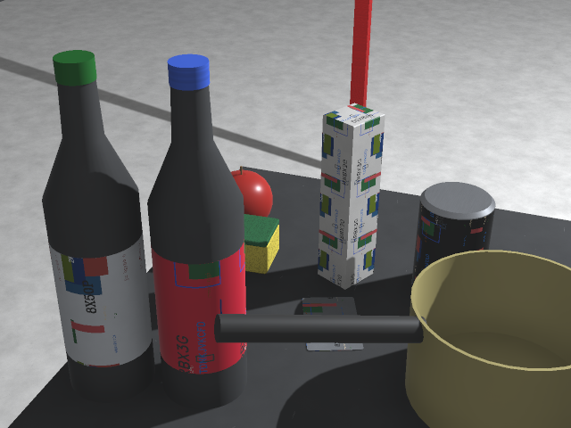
For the box @ (350, 193) and the bottle @ (196, 249), how much farther from the camera is the first?
The box @ (350, 193) is farther by 181 millimeters.
what depth is the spot at (517, 298) at
It's roughly 777 millimeters from the lens.
How much more remote from the camera is the spot at (440, 111) than the spot at (435, 388)?
About 2241 millimeters further away.
